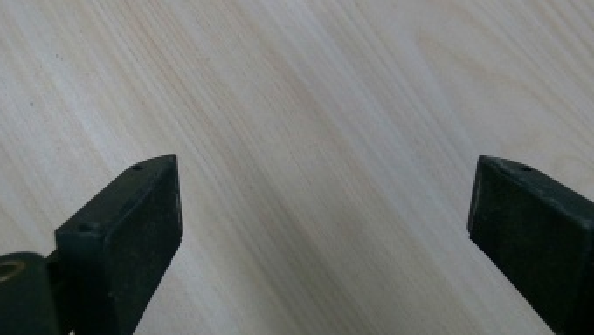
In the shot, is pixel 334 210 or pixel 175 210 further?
pixel 334 210

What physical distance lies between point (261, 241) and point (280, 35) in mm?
83

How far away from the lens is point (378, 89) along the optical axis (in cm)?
15.2

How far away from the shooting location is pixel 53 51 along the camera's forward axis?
0.484ft

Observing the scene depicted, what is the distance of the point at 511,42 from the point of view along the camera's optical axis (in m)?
0.158

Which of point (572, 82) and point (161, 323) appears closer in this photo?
point (161, 323)

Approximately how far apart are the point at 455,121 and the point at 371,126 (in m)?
0.034

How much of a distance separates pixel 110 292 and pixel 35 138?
107mm

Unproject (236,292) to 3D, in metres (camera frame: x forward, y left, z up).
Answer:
(0.139, 0.022, -0.045)

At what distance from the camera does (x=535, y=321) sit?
0.471 ft

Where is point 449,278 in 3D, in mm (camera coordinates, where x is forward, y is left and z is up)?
(144, -57, -41)

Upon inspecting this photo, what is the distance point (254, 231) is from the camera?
14.2cm

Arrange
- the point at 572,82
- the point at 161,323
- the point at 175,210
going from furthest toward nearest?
the point at 572,82, the point at 161,323, the point at 175,210

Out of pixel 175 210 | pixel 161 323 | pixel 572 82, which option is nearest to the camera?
pixel 175 210

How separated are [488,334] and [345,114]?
9.7 centimetres

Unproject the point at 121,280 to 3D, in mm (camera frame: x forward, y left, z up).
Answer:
(69, 32, -20)

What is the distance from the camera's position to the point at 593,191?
0.151m

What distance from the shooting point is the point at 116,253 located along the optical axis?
0.067 m

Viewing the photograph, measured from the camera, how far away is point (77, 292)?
66mm

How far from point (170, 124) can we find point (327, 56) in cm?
6.8

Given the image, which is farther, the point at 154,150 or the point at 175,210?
the point at 154,150

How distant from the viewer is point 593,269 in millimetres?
64

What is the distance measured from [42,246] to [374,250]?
122mm
